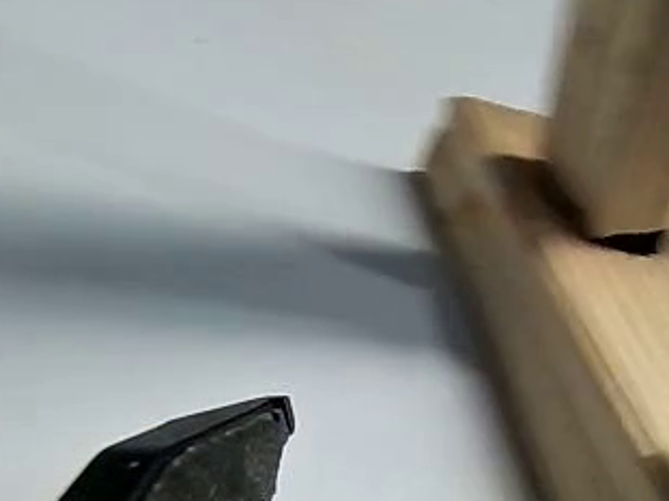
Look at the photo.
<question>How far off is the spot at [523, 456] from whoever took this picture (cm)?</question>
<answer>roughly 12.1 cm</answer>
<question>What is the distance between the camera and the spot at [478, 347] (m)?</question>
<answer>roughly 0.144 m</answer>
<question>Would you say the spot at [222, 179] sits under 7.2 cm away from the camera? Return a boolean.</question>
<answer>false</answer>
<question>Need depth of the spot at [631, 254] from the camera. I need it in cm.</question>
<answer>roughly 14.0 cm</answer>
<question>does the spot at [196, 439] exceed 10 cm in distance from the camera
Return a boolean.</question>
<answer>false</answer>
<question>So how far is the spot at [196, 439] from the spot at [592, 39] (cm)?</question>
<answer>roughly 12.5 cm</answer>
